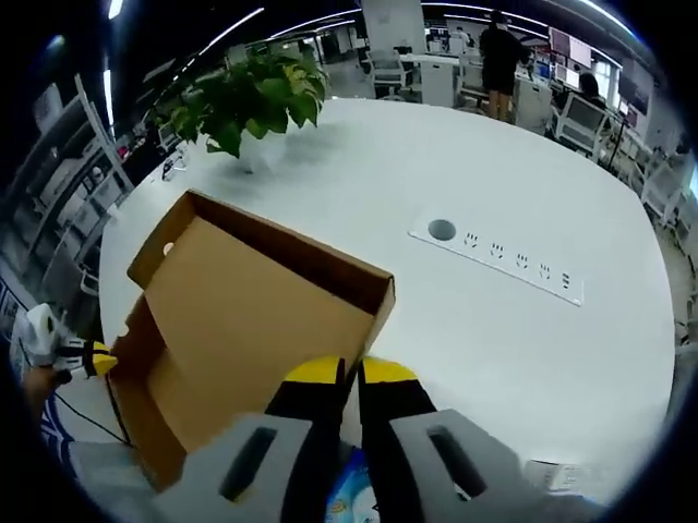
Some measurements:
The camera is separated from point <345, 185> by 0.41 metres.
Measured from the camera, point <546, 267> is 0.24 metres away.
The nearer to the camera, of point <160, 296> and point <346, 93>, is point <160, 296>.
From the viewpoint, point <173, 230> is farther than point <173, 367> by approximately 0.09 metres.
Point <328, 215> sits 0.37 metres from the camera.
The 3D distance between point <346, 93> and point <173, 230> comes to 4.63 metres.
